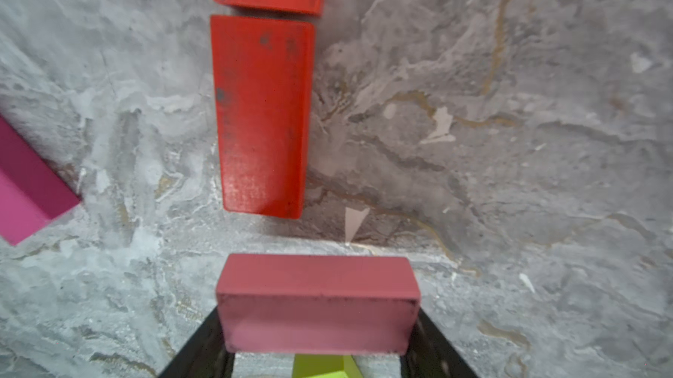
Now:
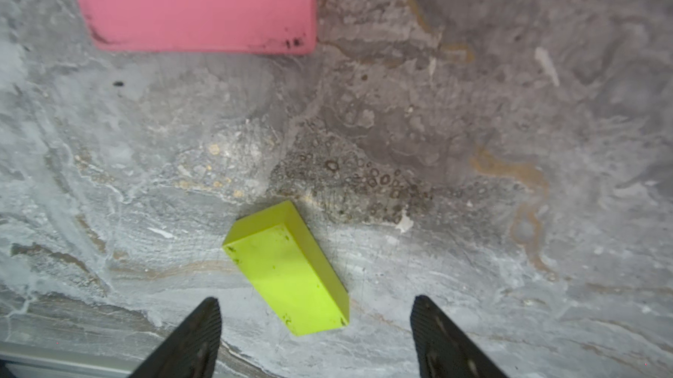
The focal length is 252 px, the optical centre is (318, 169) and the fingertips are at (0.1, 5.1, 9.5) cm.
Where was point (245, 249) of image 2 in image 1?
out of view
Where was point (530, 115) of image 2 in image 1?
[516, 306]
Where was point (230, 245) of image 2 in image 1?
out of view
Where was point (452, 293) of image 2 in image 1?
out of view
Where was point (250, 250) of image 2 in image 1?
out of view
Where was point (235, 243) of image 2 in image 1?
out of view
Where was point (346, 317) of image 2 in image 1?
out of view
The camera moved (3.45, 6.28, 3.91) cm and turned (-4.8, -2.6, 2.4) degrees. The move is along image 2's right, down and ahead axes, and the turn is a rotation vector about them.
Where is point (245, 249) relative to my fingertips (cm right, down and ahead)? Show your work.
Match in image 1: out of view, so can't triangulate
Estimated depth ≈ 9.9 cm
Right of the camera ≈ -2.9 cm
Down from the camera ≈ 2.9 cm
From the fingertips = (right, down, depth) − fingertips = (-2.9, 2.9, 9.9) − (0.1, 5.1, 9.5) = (-3.0, -2.2, 0.4) cm
Between the fingers? maybe
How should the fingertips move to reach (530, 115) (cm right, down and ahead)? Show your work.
Match in image 1: (516, 306)
Lens distortion: small, but non-square pixels can throw off triangulation
Estimated depth ≈ 8.0 cm
Right of the camera = (x − centre x) × depth / focal length = (530 − 318) × 8.0 / 252 = 6.7 cm
Down from the camera = (y − centre y) × depth / focal length = (115 − 169) × 8.0 / 252 = -1.7 cm
From the fingertips = (right, down, depth) − fingertips = (6.7, -1.7, 8.0) − (0.1, 5.1, 9.5) = (6.6, -6.8, -1.5) cm
Between the fingers? no
